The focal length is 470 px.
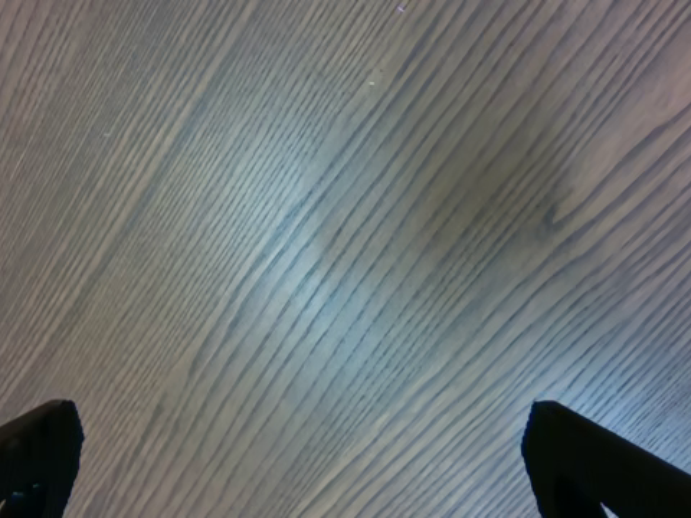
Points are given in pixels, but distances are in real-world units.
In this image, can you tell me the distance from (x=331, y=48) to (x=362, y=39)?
17 millimetres

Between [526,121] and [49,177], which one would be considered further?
[49,177]

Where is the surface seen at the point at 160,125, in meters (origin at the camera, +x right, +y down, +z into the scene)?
(-0.114, -0.082, 0.278)

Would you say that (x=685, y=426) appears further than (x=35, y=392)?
No

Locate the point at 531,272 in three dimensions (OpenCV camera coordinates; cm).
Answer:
(10.4, 0.8, 27.5)

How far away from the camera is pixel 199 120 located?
0.903ft

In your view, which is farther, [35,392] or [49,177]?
[35,392]

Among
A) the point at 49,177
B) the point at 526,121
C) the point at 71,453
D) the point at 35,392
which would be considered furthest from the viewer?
the point at 35,392

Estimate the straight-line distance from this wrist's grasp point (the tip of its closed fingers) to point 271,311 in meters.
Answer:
0.200

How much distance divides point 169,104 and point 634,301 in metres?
0.291

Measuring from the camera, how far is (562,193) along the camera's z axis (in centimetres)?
26.7

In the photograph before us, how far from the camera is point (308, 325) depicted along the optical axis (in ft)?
0.952

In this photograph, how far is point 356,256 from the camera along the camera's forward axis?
0.281 m

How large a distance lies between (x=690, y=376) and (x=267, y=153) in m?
0.268

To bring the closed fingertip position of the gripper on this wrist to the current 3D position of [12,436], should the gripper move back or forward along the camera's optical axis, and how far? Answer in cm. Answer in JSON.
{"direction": "back", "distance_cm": 2.5}

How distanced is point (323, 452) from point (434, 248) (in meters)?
0.149

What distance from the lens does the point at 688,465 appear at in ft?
0.936

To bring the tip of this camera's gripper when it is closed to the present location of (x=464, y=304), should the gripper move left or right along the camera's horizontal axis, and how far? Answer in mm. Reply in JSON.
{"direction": "right", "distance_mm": 79}

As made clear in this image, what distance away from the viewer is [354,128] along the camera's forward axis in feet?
0.885

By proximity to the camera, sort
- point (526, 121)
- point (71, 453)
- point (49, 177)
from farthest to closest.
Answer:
point (49, 177) > point (526, 121) > point (71, 453)

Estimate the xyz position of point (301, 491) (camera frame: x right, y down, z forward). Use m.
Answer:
(-0.030, 0.155, 0.309)

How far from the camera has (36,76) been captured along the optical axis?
0.279 metres

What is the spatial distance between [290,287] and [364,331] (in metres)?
0.053

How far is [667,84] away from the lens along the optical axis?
10.06 inches

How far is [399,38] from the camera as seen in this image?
0.856ft

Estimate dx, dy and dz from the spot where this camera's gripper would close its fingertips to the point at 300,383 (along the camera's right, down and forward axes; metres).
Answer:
(-0.019, 0.045, 0.202)

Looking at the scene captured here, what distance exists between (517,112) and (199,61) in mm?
184
